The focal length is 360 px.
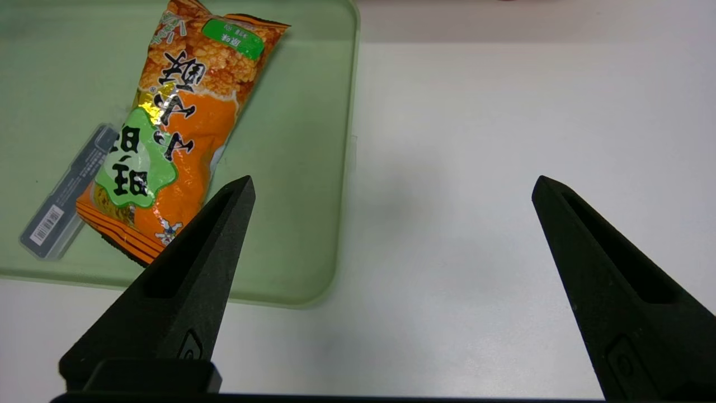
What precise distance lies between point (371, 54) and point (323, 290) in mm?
201

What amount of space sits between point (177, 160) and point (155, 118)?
0.032m

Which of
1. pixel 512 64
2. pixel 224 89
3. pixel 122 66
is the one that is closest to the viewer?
pixel 224 89

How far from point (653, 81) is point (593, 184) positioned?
0.312 ft

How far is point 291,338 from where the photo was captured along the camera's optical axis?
0.920 feet

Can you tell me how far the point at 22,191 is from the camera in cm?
33.1

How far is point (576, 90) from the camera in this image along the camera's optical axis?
0.284m

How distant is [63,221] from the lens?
0.303 m

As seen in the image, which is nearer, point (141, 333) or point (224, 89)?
point (141, 333)

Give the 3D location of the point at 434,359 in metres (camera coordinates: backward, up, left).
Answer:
(-0.265, -0.114, -0.054)

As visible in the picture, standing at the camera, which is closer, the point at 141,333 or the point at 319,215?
the point at 141,333

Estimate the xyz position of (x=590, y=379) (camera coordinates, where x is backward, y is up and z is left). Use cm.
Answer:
(-25.0, -12.2, -15.9)

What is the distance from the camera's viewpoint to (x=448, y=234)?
278 millimetres

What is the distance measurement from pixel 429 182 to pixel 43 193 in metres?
0.346

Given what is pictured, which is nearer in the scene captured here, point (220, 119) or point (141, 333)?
point (141, 333)

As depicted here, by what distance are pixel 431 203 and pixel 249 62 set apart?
0.580 ft

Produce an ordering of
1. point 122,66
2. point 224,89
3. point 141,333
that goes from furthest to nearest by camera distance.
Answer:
point 122,66 > point 224,89 > point 141,333

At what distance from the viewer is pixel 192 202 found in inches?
10.97

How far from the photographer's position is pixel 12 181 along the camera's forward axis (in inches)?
13.14

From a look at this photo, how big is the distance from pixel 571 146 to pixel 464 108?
8.6 centimetres

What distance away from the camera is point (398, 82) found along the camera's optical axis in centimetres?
30.4

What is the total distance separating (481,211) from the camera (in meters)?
0.278

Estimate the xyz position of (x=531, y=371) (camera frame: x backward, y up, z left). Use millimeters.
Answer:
(-255, -119, -120)
